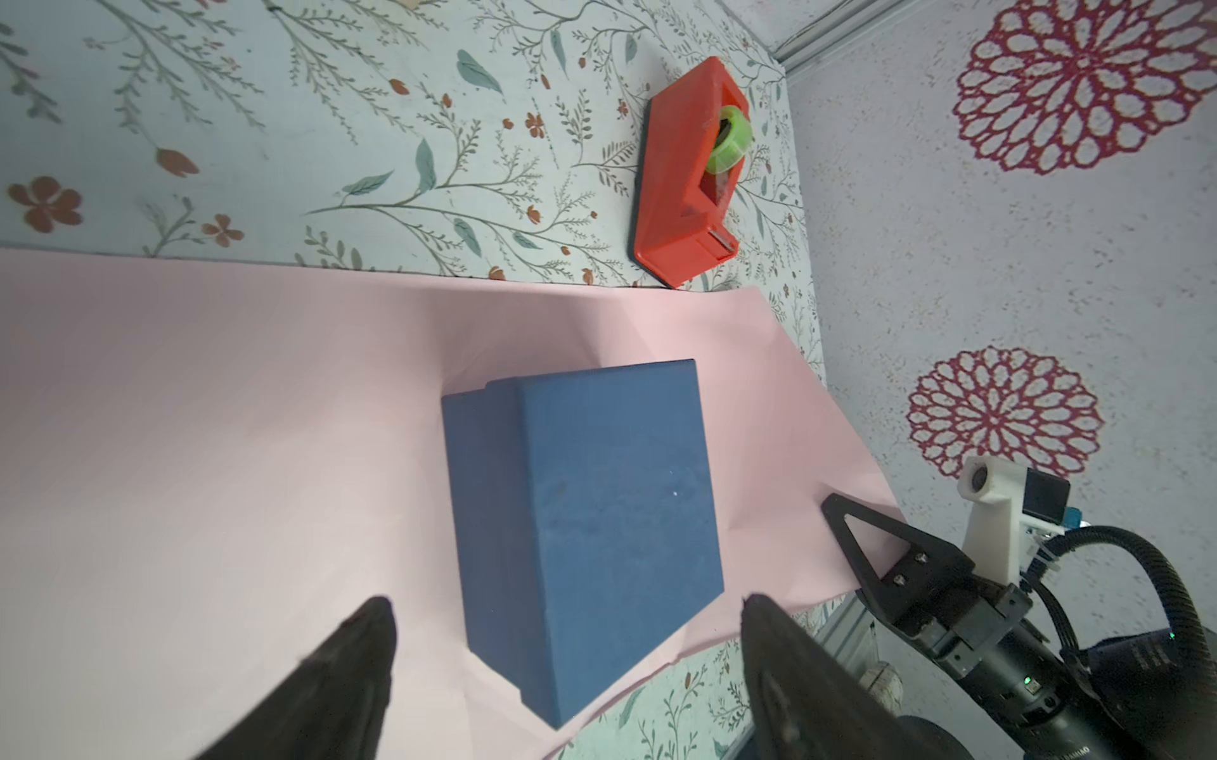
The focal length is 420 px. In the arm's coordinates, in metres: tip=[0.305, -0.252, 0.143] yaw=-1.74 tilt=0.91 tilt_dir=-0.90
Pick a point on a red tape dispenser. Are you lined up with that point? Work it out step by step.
Red tape dispenser: at (699, 128)
Spot straight below the gripper: (372, 533)
Gap right in the picture ≈ 0.200 m
Gap up in the picture ≈ 0.261 m
Picture right, in the arm's axes = (cos(yaw), sin(yaw)) = (cos(-1.74), sin(-1.74)) = (-0.168, -0.986)
Picture up, in the arm's axes = (-sin(yaw), cos(yaw)) = (0.986, -0.168)
Move = gap right · picture right + gap up · picture up = 0.200 · (-0.168, -0.986) + 0.261 · (0.986, -0.168) = (0.224, -0.241) m
Goal = tip + move = (0.305, -0.252) + (0.224, -0.241) = (0.529, -0.493) m
Distance to move = √(0.224² + (-0.241)²) = 0.329 m
Lined up (within 0.02 m)? 0.329 ≥ 0.02, so no
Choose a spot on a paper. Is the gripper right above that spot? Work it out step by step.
Paper: at (225, 470)
Spot straight below the gripper: (372, 533)
Gap right in the picture ≈ -0.056 m
Gap up in the picture ≈ 0.028 m
Picture right, in the arm's axes = (cos(yaw), sin(yaw)) = (cos(-1.74), sin(-1.74)) = (-0.168, -0.986)
Picture up, in the arm's axes = (-sin(yaw), cos(yaw)) = (0.986, -0.168)
Move = gap right · picture right + gap up · picture up = -0.056 · (-0.168, -0.986) + 0.028 · (0.986, -0.168) = (0.037, 0.051) m
Goal = tip + move = (0.305, -0.252) + (0.037, 0.051) = (0.342, -0.201) m
Distance to move = √(0.037² + 0.051²) = 0.063 m
Lined up (within 0.02 m)? 0.063 ≥ 0.02, so no
